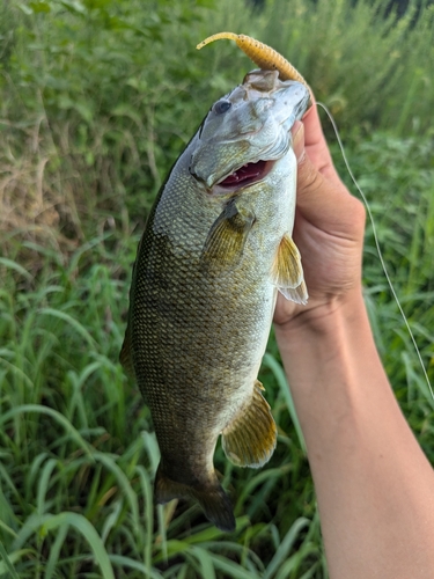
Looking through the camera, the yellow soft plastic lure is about 16.2 in away.
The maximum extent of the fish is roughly 10.9 in.
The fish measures 4.4 in across.
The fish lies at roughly 15.9 in from the camera.
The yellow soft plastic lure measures 0.5 in across.
